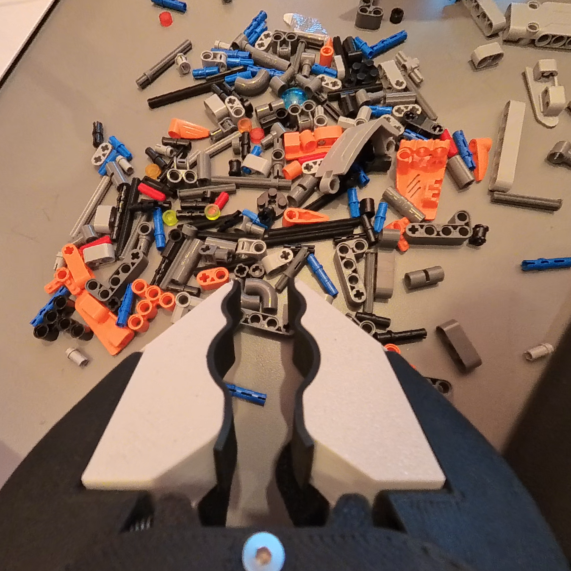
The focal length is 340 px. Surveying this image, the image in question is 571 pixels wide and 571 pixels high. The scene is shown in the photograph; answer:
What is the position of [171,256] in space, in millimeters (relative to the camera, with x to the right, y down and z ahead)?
(-59, -14, 171)

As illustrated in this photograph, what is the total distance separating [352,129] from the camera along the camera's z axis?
187mm

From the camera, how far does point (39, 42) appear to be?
0.751 feet

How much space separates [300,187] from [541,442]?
0.153 meters

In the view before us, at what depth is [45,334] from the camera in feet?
0.506

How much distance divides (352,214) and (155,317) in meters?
0.113

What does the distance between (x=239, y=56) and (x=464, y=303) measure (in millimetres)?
190

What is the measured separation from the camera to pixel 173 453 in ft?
0.206

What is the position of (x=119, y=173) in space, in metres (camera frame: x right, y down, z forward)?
(-0.091, -0.059, 0.186)

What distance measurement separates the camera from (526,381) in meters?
0.156

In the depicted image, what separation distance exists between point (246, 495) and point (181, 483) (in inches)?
3.69

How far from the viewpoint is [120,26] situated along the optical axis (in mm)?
233

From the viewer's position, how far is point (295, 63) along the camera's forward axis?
21.5 cm

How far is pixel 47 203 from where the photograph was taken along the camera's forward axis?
0.616 feet

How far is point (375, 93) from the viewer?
0.206 meters

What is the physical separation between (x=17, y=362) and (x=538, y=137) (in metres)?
0.294

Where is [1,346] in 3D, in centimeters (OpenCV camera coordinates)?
(-14.3, 3.1, 15.9)
